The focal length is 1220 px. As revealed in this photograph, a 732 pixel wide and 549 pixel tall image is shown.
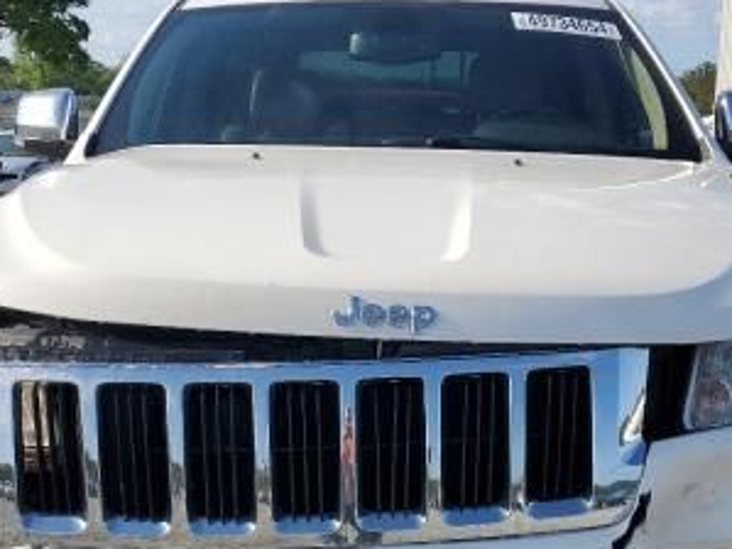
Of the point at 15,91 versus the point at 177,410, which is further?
the point at 15,91

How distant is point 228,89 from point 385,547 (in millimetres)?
1994

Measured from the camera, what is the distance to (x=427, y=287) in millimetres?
1887

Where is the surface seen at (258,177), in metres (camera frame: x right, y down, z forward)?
(-0.23, -0.21, 2.64)

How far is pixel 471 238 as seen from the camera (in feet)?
6.83

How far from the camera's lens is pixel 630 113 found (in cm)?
341

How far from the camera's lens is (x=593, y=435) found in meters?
1.86

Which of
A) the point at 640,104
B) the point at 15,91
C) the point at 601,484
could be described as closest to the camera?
the point at 601,484

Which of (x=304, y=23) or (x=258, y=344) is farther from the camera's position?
(x=304, y=23)

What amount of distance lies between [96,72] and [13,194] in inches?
2312

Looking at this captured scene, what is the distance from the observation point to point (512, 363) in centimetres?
187

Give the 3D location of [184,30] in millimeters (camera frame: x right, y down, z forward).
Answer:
(-556, -742, 3812)

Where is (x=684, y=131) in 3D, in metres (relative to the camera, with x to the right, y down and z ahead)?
(0.85, -0.38, 3.30)

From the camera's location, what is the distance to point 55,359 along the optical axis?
6.24 ft

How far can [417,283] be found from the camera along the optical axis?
190 centimetres

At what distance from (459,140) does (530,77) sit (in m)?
0.41

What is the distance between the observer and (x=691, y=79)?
176ft

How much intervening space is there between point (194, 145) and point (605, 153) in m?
1.08

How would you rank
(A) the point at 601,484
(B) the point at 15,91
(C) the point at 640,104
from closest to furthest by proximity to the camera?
(A) the point at 601,484 < (C) the point at 640,104 < (B) the point at 15,91

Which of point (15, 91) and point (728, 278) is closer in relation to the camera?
point (728, 278)

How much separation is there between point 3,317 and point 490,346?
2.74 ft

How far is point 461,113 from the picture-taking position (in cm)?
340

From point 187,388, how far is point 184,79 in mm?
1910
